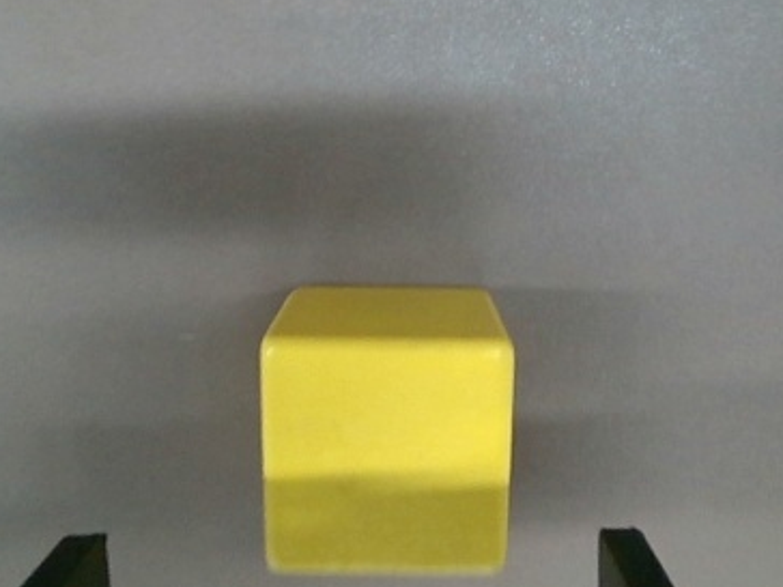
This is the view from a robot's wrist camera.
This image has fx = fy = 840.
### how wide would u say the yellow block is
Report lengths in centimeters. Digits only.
4.9

